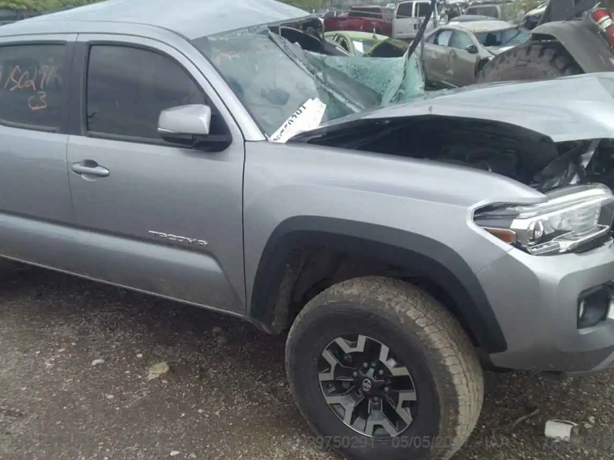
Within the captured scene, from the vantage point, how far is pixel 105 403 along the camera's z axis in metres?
3.58

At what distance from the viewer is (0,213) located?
4041 millimetres

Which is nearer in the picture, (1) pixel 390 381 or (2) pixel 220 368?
(1) pixel 390 381

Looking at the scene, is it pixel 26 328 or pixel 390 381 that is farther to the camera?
pixel 26 328

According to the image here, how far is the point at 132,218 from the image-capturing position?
11.4 feet

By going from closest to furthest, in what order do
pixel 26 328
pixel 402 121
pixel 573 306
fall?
pixel 573 306 → pixel 402 121 → pixel 26 328

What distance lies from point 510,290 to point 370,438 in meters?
0.90

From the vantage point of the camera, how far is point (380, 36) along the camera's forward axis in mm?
17674

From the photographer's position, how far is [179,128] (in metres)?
3.00

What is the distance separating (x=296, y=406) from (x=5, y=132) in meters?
2.23

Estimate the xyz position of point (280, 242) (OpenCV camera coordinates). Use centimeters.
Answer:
(-12, 5, 300)

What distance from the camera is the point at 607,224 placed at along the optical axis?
2790 mm

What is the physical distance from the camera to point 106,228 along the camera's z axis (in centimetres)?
360

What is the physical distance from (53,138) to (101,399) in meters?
1.42

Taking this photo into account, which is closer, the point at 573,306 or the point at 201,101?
the point at 573,306

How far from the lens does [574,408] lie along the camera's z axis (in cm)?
351

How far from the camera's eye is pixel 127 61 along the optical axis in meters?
3.52

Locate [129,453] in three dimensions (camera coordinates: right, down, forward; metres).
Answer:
(-0.82, 1.03, 3.17)

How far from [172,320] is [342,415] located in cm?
180

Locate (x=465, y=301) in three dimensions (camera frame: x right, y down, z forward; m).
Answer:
(0.59, 0.27, 2.68)

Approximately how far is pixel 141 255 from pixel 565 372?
2.02m

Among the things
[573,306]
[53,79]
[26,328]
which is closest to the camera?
[573,306]

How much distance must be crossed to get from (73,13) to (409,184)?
2431 millimetres
